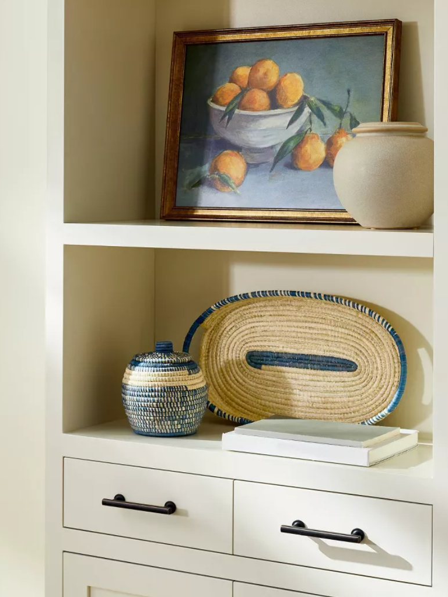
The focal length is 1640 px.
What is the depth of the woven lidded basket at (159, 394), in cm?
347.5
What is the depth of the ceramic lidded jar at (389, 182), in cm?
322.7
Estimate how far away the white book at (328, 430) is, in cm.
332.3
